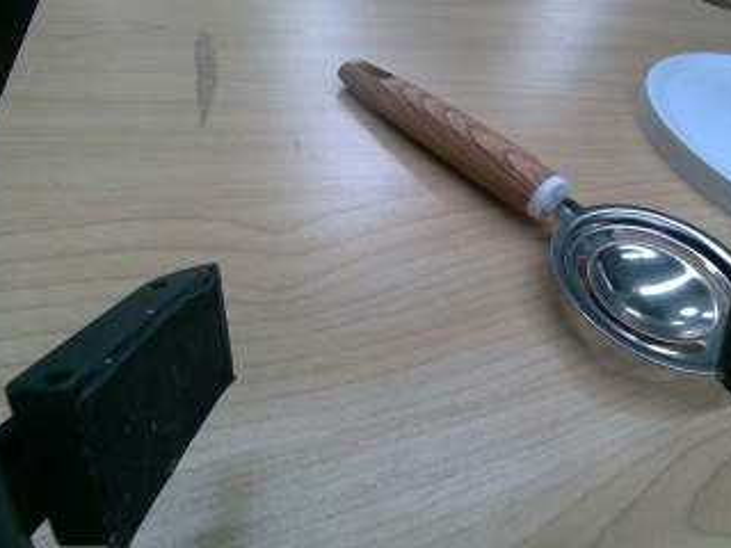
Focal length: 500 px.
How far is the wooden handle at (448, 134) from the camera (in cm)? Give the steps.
Physical size ~ 1.9 cm
Edge pixels: (436, 153), (463, 114)
Size in pixels = sqrt((463 - 436)**2 + (153 - 114)**2) = 47 px
Depth = focal length * physical size / size in pixels = 500 * 1.9 / 47 = 20.2 cm
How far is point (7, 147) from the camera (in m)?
0.169
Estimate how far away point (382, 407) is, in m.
0.127
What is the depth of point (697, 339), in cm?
14.3
